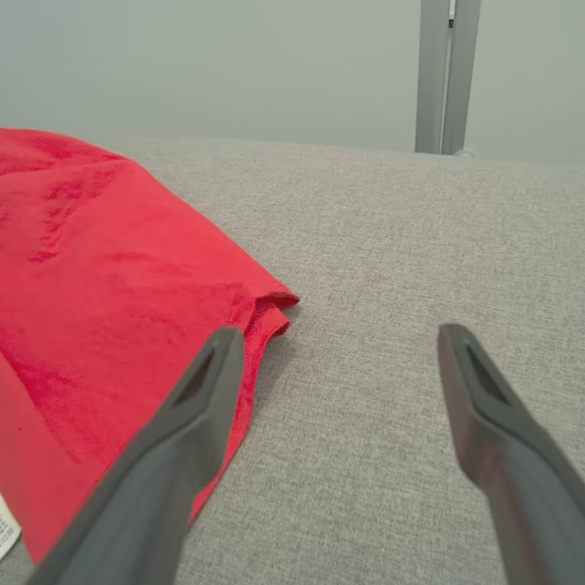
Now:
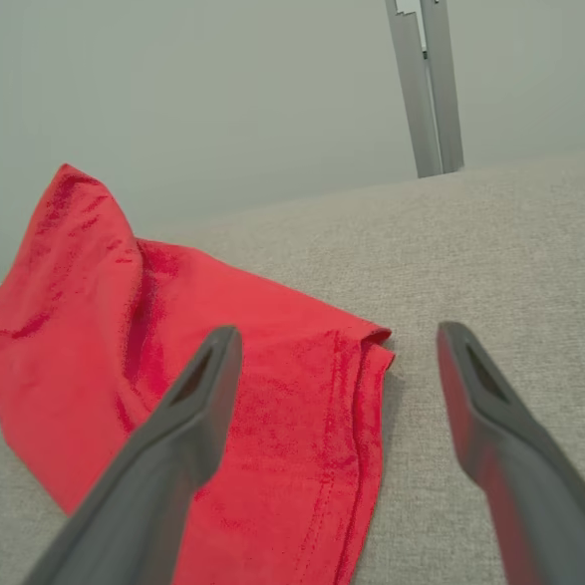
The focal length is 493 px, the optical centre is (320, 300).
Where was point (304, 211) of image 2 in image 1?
[273, 156]
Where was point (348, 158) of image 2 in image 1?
[349, 112]
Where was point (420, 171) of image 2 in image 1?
[417, 143]
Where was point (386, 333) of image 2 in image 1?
[292, 299]
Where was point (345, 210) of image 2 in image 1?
[312, 166]
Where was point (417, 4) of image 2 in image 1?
out of view
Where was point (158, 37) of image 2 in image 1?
out of view
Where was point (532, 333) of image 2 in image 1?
[429, 333]
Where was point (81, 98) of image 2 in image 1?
out of view
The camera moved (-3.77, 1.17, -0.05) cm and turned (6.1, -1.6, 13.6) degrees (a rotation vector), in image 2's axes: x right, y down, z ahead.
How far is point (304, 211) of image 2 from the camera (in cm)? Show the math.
Match in image 1: (273, 156)
Lens distortion: small
With the camera's turn undone = (273, 156) rotated by (-6.1, 1.6, -13.6) degrees = (262, 224)
Disparity in x = 262 - 304 = -42 px
Pixels from centre = 262 - 320 = -58 px
Depth = (focal length · move right - pixels from centre · move ahead) / disparity = (493 · (-3.77) - (-58) · (-0.05)) / (-42) = (-1858.61 - 2.9) / (-42) = -1861.51 / (-42) = 44.3 cm
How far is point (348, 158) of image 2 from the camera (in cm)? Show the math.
Match in image 1: (349, 112)
Lens distortion: small
With the camera's turn undone = (349, 112) rotated by (-6.1, 1.6, -13.6) degrees = (324, 166)
Disparity in x = 324 - 348 = -24 px
Pixels from centre = 324 - 320 = 4 px
Depth = (focal length · move right - pixels from centre · move ahead) / disparity = (493 · (-3.77) - 4 · (-0.05)) / (-24) = (-1858.61 - (-0.2)) / (-24) = -1858.41 / (-24) = 77.4 cm
